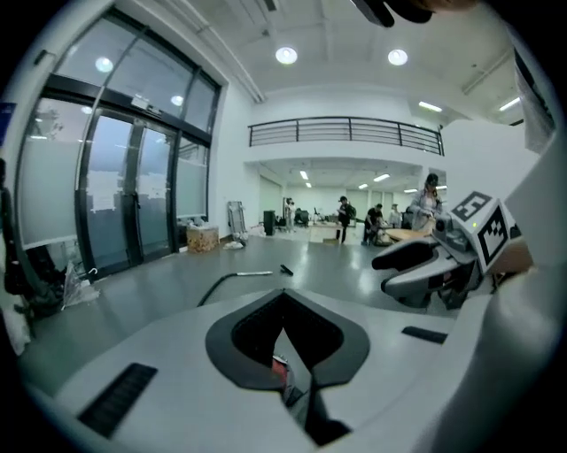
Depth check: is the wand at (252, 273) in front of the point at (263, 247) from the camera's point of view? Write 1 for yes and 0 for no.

1

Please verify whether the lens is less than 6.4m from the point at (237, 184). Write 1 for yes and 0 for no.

1

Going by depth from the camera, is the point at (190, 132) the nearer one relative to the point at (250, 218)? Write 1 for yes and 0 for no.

1

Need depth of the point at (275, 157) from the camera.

3.66m

